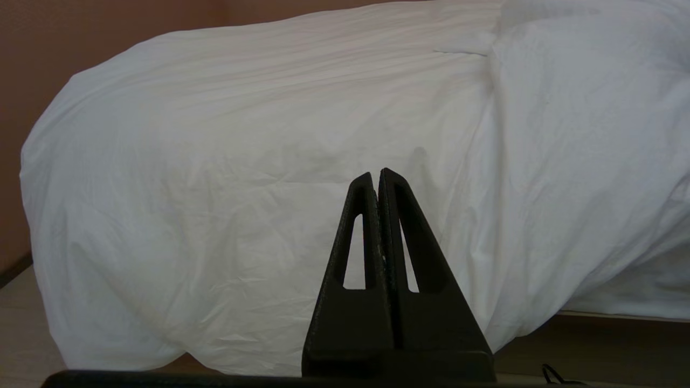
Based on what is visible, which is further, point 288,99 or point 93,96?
point 93,96

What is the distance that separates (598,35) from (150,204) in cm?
67.1

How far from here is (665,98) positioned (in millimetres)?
375

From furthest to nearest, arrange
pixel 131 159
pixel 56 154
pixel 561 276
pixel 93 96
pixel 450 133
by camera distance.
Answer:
1. pixel 93 96
2. pixel 56 154
3. pixel 131 159
4. pixel 450 133
5. pixel 561 276

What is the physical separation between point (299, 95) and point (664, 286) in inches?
22.55

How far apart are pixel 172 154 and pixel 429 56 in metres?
0.518

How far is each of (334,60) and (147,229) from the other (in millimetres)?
485

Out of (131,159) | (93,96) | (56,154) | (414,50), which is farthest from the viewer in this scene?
(414,50)

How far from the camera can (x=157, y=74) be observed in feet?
2.188

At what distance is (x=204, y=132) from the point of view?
501 mm

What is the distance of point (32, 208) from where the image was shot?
0.596m

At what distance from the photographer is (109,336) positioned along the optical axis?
1.750 feet

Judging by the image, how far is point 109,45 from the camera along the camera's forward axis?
165.3cm

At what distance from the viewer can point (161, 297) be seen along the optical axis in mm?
488

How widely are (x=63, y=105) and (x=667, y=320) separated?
1012mm

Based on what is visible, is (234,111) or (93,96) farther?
(93,96)

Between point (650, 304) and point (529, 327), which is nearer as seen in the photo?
point (529, 327)

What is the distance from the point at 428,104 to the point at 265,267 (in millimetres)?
312

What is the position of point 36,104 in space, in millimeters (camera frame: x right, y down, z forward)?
(-1187, -343, 1294)

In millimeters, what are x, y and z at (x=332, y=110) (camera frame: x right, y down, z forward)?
(-23, -121, 494)

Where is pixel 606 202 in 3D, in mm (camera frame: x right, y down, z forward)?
(266, 7, 356)

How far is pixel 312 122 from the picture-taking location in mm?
482

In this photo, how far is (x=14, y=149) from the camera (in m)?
1.209
